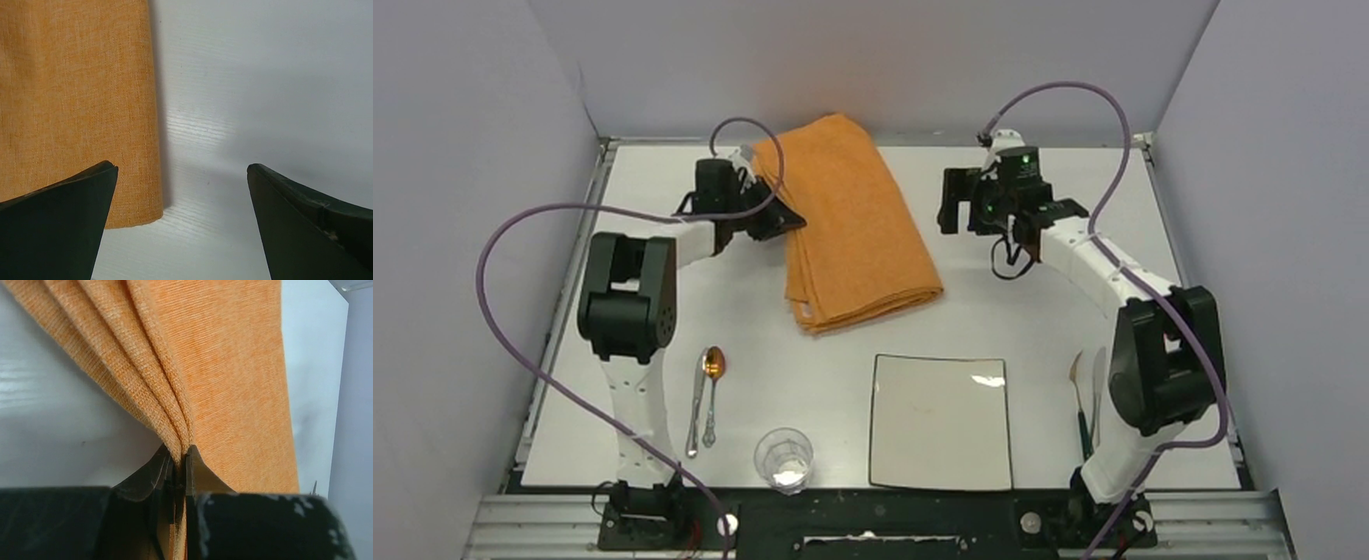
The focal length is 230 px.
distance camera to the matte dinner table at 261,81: 26 cm.
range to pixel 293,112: 25 cm.
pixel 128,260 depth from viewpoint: 28 cm.
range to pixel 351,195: 24 cm.
